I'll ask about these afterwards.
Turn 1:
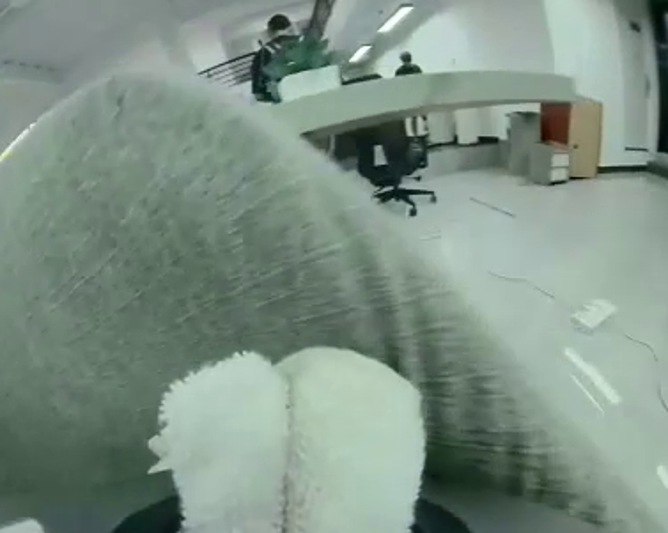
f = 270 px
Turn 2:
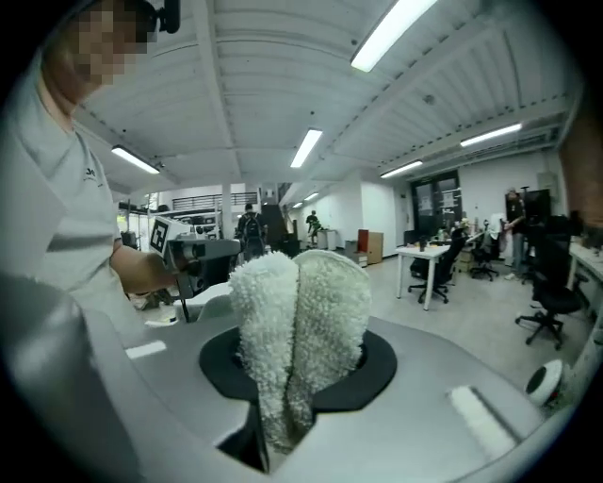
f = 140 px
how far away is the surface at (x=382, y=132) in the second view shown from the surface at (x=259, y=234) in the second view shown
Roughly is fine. 3.1 m
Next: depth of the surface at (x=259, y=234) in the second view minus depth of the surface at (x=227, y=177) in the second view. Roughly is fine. -1.0 m
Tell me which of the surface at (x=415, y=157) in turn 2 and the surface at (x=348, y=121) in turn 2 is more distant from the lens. the surface at (x=415, y=157) in turn 2
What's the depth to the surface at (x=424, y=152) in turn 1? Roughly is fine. 2.2 m
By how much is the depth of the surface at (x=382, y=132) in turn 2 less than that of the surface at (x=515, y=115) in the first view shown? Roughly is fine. 0.3 m
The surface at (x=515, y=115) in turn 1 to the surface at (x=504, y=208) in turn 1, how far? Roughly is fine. 1.3 m
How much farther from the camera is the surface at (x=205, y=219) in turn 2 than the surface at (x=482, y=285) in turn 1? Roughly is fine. 1.9 m
